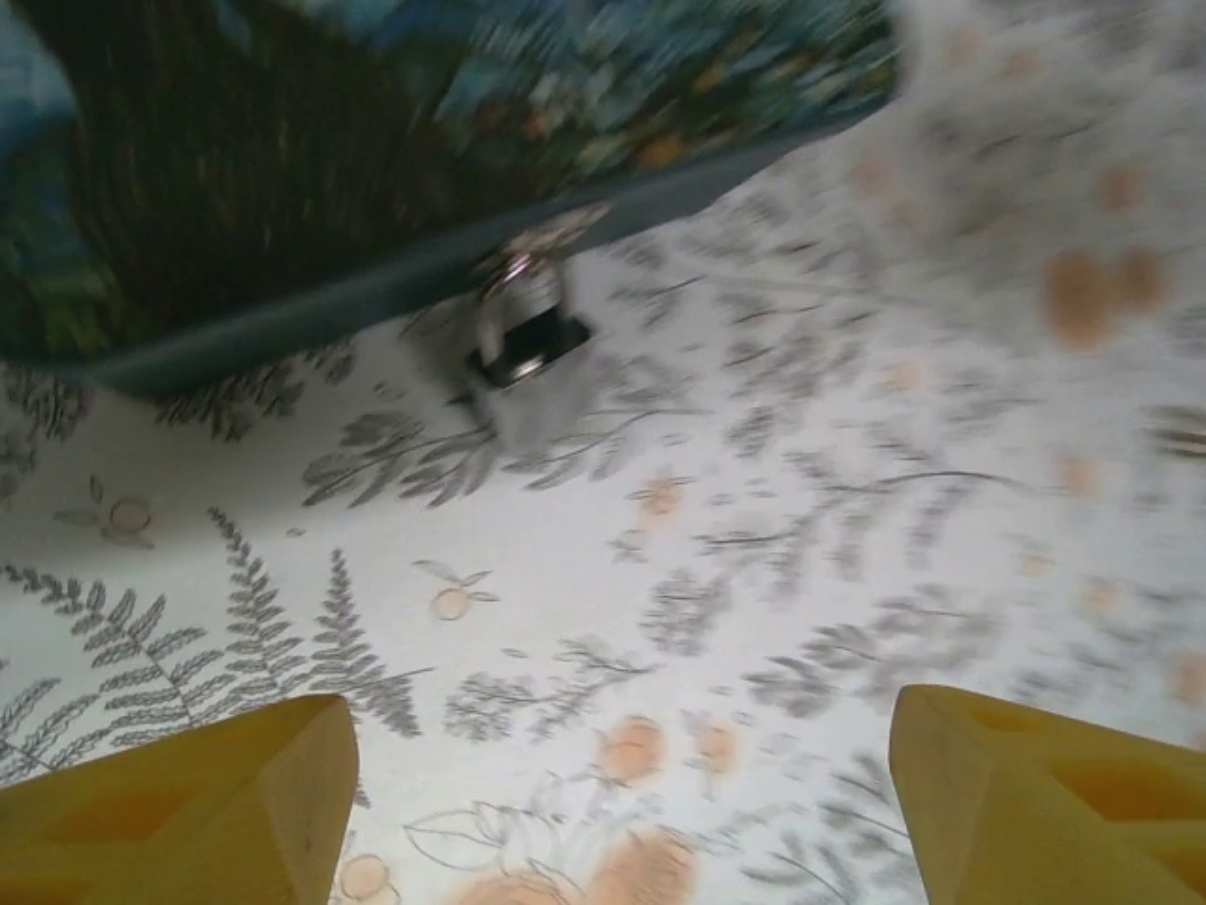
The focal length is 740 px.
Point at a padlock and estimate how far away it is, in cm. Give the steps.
Location: (534, 368)
Edge pixels: (470, 379), (585, 323)
Size in pixels = √((585 − 470)² + (379 − 323)²) = 128 px
Real size ≈ 2.9 cm
Distance from the camera = focal length × real size / size in pixels = 740 × 2.9 / 128 = 16.8 cm
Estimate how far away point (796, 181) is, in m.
0.23
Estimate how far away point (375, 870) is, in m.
0.17
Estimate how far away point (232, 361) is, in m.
0.15
